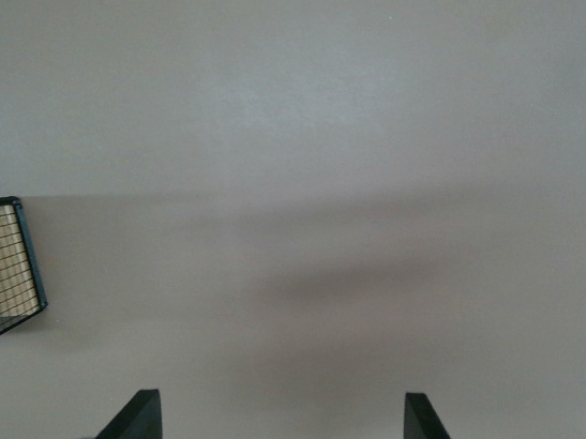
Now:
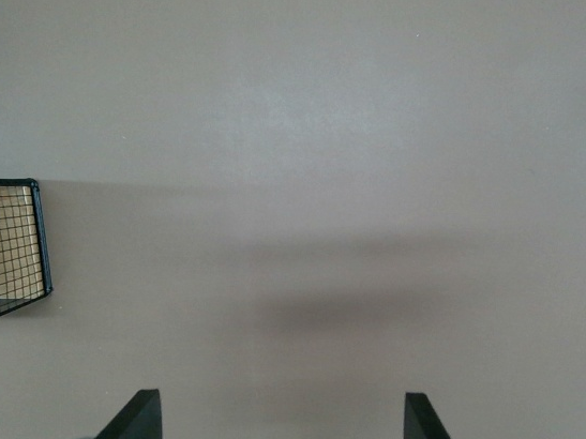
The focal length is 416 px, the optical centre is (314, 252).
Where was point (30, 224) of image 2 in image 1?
[17, 242]
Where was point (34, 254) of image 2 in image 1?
[25, 271]
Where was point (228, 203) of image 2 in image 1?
[212, 206]
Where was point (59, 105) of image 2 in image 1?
[31, 120]
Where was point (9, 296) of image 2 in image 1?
[7, 314]
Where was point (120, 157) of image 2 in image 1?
[99, 168]
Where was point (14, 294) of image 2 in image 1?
[11, 312]
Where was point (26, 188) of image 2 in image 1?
[8, 207]
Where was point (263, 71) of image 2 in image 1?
[233, 68]
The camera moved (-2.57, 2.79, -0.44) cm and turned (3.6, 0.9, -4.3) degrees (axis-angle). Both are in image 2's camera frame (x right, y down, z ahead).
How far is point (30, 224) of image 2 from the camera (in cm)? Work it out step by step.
Same point in image 1: (17, 242)
Lens distortion: small
Without the rotation = (17, 242) rotated by (-3.6, -0.9, 4.3) degrees = (8, 245)
Disparity in x = 8 - 30 = -22 px
Pixels from centre = 8 - 314 = -306 px
Depth = (focal length * move right - pixels from centre * move ahead) / disparity = (416 * (-2.57) - (-306) * (-0.44)) / (-22) = (-1069.12 - 134.64) / (-22) = -1203.76 / (-22) = 54.7 cm
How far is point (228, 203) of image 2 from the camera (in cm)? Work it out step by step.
Same point in image 1: (212, 206)
Lens distortion: small
Without the rotation = (212, 206) rotated by (-3.6, -0.9, 4.3) degrees = (208, 224)
Disparity in y = 224 - 203 = 21 px
Pixels from centre = 224 - 252 = -28 px
Depth = (focal length * move down - pixels from centre * move ahead) / disparity = (416 * 2.79 - (-28) * (-0.44)) / 21 = (1160.64 - 12.32) / 21 = 1148.32 / 21 = 54.7 cm
